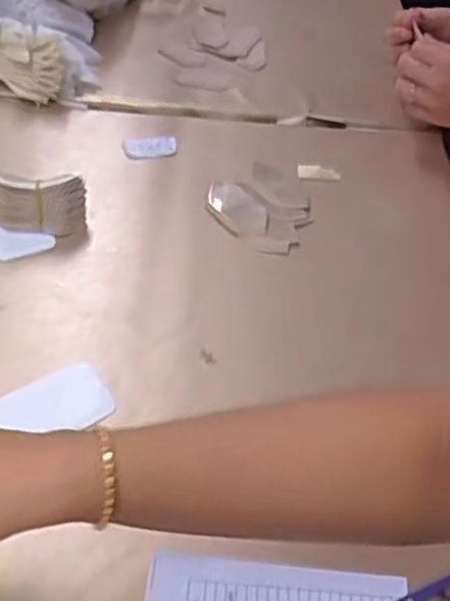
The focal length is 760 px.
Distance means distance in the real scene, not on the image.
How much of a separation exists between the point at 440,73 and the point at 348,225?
182 millimetres

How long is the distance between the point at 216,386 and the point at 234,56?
1.496ft

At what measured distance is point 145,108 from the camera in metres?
0.783

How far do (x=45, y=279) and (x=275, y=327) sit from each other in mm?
190

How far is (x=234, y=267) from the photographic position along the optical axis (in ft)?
2.066

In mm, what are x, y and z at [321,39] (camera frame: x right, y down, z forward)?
(117, -318, 909)

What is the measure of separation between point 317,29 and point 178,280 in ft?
1.547

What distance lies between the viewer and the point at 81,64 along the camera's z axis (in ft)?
2.599

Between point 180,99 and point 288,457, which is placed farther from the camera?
point 180,99

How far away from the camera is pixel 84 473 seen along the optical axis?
0.324 metres

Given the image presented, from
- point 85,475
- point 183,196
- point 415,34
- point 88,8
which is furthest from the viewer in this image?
point 88,8

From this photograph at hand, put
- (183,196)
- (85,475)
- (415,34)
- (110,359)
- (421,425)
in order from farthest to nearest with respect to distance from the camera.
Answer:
(415,34)
(183,196)
(110,359)
(421,425)
(85,475)

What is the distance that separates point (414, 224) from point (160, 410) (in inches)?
11.71

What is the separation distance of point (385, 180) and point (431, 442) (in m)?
0.415

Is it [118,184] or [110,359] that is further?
[118,184]

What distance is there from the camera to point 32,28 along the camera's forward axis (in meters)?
0.767

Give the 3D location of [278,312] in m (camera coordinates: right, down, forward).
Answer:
(0.042, 0.009, 0.601)

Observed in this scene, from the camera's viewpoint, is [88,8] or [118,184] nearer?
[118,184]

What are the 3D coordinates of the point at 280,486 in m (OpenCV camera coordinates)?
(0.025, 0.085, 0.352)

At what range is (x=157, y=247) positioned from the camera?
63.6 centimetres

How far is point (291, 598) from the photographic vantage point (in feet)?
1.467

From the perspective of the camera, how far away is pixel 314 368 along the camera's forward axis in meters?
0.562

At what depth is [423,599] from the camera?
45.2cm
